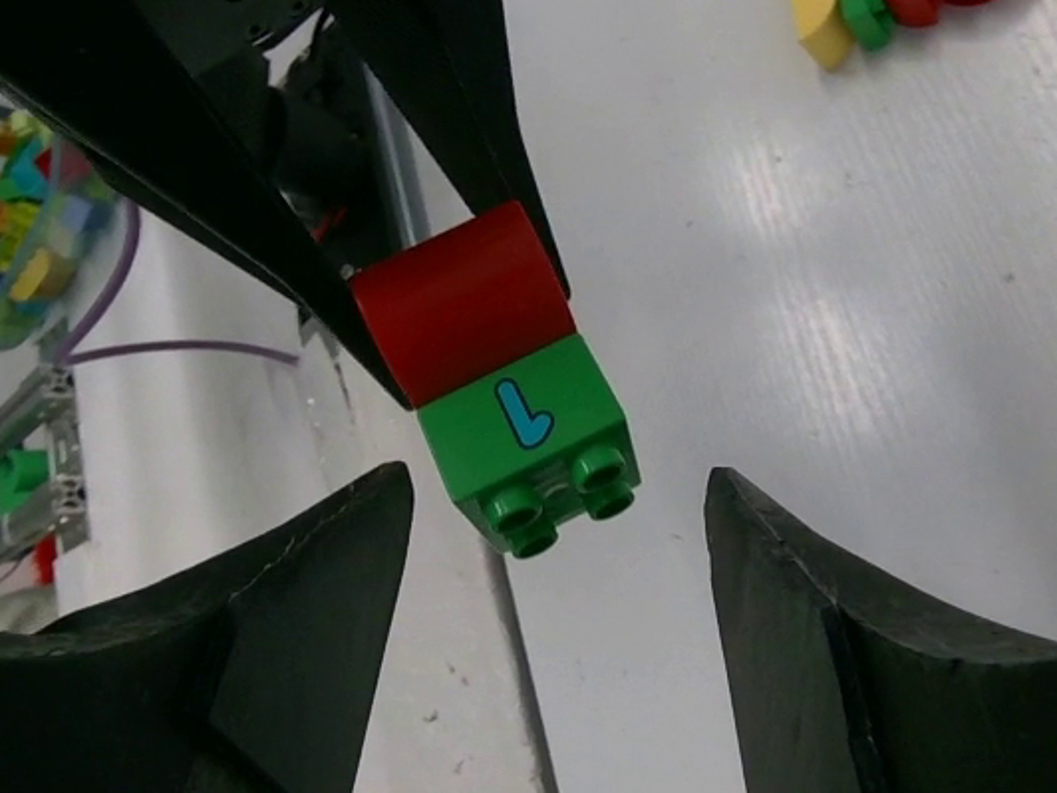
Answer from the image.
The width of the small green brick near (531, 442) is 0.031 meters.
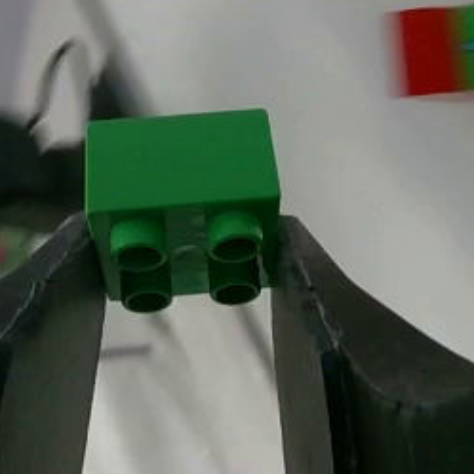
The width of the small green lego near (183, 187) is 0.031 meters.
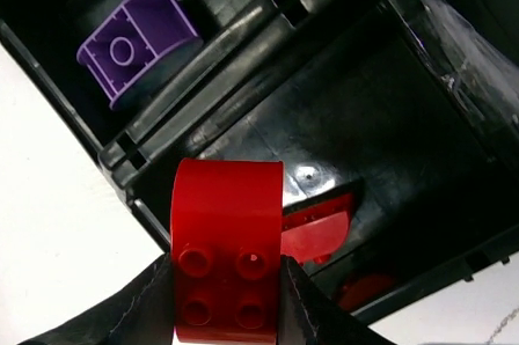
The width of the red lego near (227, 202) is 0.031 meters.
